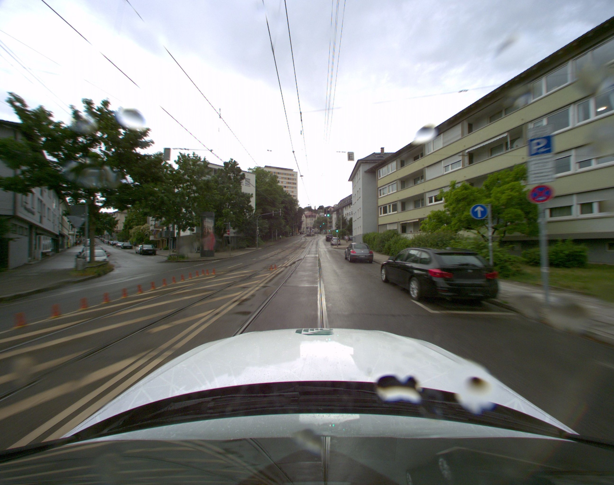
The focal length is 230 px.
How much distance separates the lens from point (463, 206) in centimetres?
1417

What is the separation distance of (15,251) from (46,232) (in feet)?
59.7

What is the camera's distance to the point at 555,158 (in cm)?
500

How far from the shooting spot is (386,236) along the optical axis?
78.4ft

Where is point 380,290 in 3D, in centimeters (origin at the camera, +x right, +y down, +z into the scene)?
(219, 155, 726)

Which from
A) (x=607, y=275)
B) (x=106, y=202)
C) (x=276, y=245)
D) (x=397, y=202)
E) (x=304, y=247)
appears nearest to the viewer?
(x=607, y=275)

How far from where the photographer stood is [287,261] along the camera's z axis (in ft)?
61.4

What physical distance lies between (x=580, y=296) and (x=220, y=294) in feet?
32.1

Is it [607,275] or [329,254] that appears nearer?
[607,275]

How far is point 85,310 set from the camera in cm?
562

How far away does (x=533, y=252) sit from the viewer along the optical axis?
12.0 meters

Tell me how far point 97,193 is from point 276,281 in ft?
46.2

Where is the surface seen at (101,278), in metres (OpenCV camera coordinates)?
(-10.84, 1.93, 11.88)

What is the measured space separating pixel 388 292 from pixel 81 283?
13.3m

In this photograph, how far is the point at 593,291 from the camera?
612cm

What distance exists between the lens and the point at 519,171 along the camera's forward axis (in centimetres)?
1439

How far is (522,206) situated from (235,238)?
1554 inches

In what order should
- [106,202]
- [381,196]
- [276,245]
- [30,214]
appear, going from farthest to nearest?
[276,245] > [381,196] > [30,214] > [106,202]

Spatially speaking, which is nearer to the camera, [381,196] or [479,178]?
[479,178]

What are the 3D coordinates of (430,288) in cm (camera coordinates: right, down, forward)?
(281, 110, 542)

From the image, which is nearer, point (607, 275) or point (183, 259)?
point (607, 275)

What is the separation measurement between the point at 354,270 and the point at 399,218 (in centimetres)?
2002

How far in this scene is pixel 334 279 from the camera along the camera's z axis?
943cm
